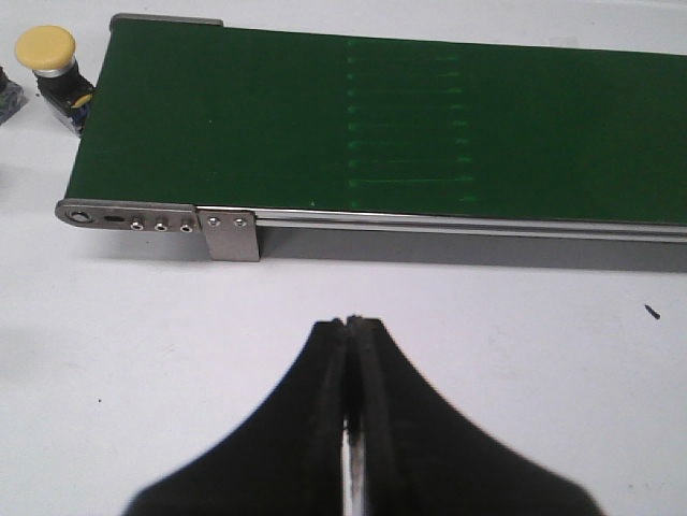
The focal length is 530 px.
For a two-finger grasp, how wide is the yellow button seen at (46, 47)? Use a full sentence.
Side to side, the width of the yellow button seen at (46, 47) is about 3.7 cm.
